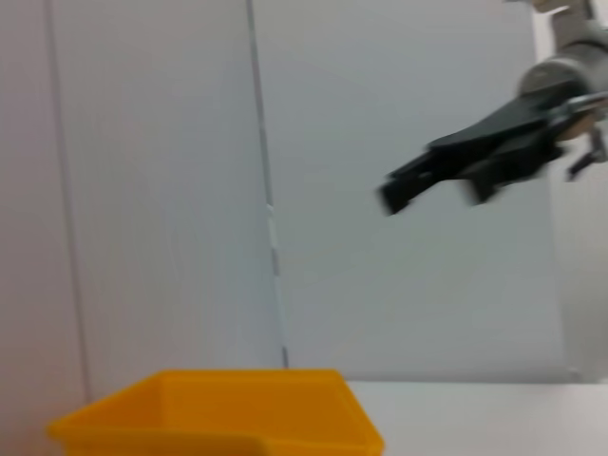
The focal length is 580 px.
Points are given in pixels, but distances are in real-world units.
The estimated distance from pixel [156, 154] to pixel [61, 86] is 13.6 centimeters.
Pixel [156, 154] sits 65.3 centimeters from the camera.
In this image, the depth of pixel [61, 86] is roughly 54.0 centimeters.
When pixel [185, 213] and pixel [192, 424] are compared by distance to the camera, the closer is pixel [192, 424].
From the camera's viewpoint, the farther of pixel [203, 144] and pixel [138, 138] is pixel [203, 144].
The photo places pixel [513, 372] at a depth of 77.3 centimeters.
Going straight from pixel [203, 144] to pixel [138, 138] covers 12.2 centimeters.
